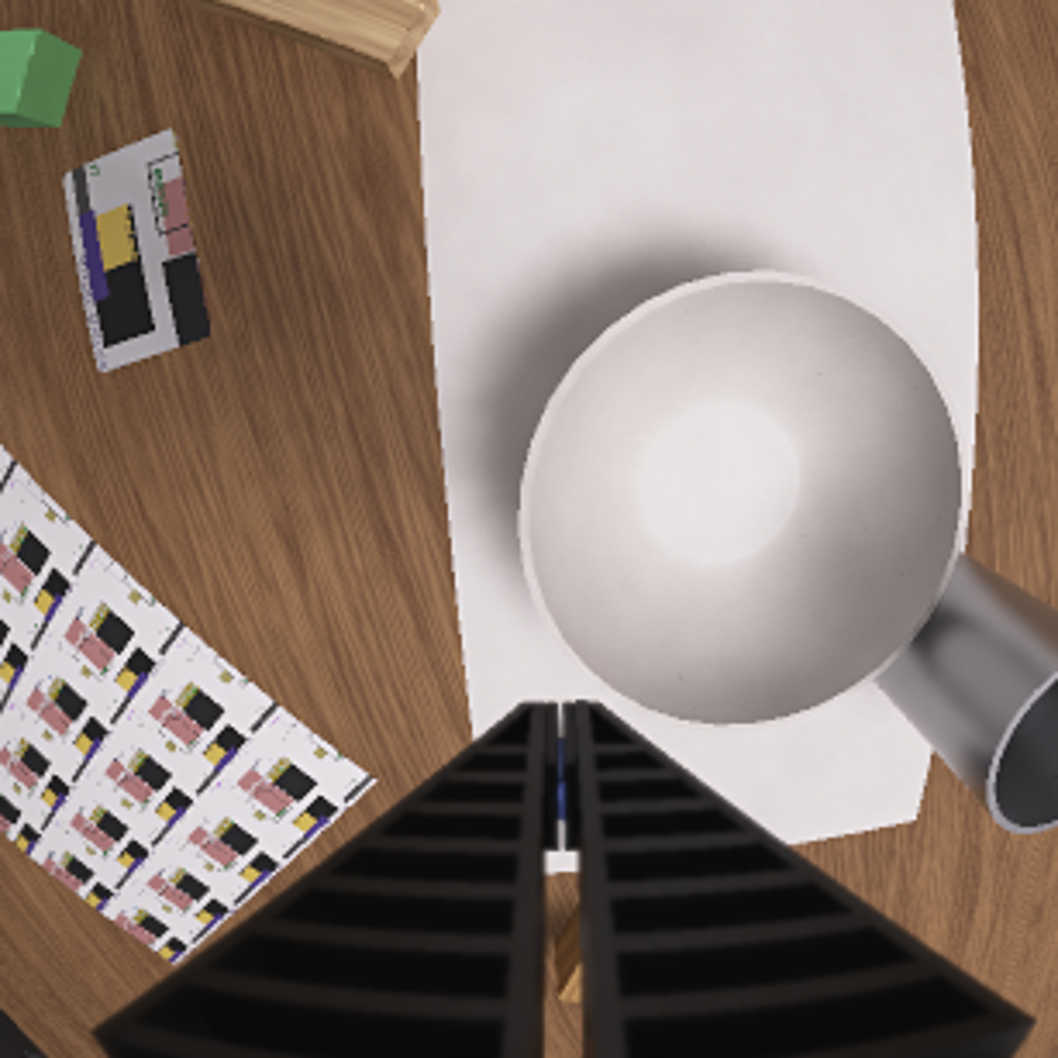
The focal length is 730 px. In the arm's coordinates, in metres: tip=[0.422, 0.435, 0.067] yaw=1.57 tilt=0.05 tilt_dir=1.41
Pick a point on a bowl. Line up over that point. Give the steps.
Bowl: pixel (742, 501)
Where the gripper would land: (539, 538)
Offset right in the image: about 0.078 m
Offset up in the image: about 0.002 m
Image right, in the arm's axes = (cos(yaw), sin(yaw)) = (cos(1.57), sin(1.57)) = (0.001, 1.000)
Image up, in the arm's axes = (-sin(yaw), cos(yaw)) = (-1.000, 0.001)
Move = offset right * image right + offset up * image up = 0.078 * (0.001, 1.000) + 0.002 * (-1.000, 0.001) = (-0.002, 0.078) m
Goal = tip + move = (0.422, 0.435) + (-0.002, 0.078) = (0.420, 0.513) m
Distance to move = sqrt((-0.002)^2 + 0.078^2) = 0.078 m
Lined up before moving (within 0.02 m)? 0.078 >= 0.02, so no
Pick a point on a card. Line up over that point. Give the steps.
Card: pixel (136, 253)
Where the gripper would land: (539, 538)
Offset right in the image: about -0.153 m
Offset up in the image: about 0.108 m
Image right, in the arm's axes = (cos(yaw), sin(yaw)) = (cos(1.57), sin(1.57)) = (0.001, 1.000)
Image up, in the arm's axes = (-sin(yaw), cos(yaw)) = (-1.000, 0.001)
Move = offset right * image right + offset up * image up = -0.153 * (0.001, 1.000) + 0.108 * (-1.000, 0.001) = (-0.108, -0.153) m
Goal = tip + move = (0.422, 0.435) + (-0.108, -0.153) = (0.314, 0.282) m
Distance to move = sqrt((-0.108)^2 + (-0.153)^2) = 0.187 m
Lined up before moving (within 0.02 m)? 0.187 >= 0.02, so no
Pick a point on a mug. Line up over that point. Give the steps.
Mug: pixel (997, 677)
Where the gripper would land: (539, 538)
Offset right in the image: about 0.141 m
Offset up in the image: about -0.033 m
Image right, in the arm's axes = (cos(yaw), sin(yaw)) = (cos(1.57), sin(1.57)) = (0.001, 1.000)
Image up, in the arm's axes = (-sin(yaw), cos(yaw)) = (-1.000, 0.001)
Move = offset right * image right + offset up * image up = 0.141 * (0.001, 1.000) + (-0.033) * (-1.000, 0.001) = (0.033, 0.141) m
Goal = tip + move = (0.422, 0.435) + (0.033, 0.141) = (0.455, 0.576) m
Distance to move = sqrt(0.033^2 + 0.141^2) = 0.145 m
Lined up before moving (within 0.02 m)? 0.145 >= 0.02, so no
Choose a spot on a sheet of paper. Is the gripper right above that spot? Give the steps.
Sheet of paper: pixel (63, 684)
Where the gripper would land: (539, 538)
Offset right in the image: about -0.226 m
Offset up in the image: about -0.076 m
Image right, in the arm's axes = (cos(yaw), sin(yaw)) = (cos(1.57), sin(1.57)) = (0.001, 1.000)
Image up, in the arm's axes = (-sin(yaw), cos(yaw)) = (-1.000, 0.001)
Move = offset right * image right + offset up * image up = -0.226 * (0.001, 1.000) + (-0.076) * (-1.000, 0.001) = (0.076, -0.226) m
Goal = tip + move = (0.422, 0.435) + (0.076, -0.226) = (0.498, 0.209) m
Distance to move = sqrt(0.076^2 + (-0.226)^2) = 0.238 m
Lined up (within 0.02 m)? 0.238 >= 0.02, so no
